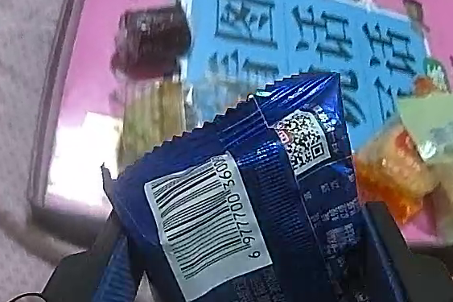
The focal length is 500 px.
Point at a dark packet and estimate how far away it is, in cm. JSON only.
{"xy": [241, 220], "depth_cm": 10.4}
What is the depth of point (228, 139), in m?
0.109
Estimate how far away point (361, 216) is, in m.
0.109
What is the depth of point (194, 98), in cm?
21.2
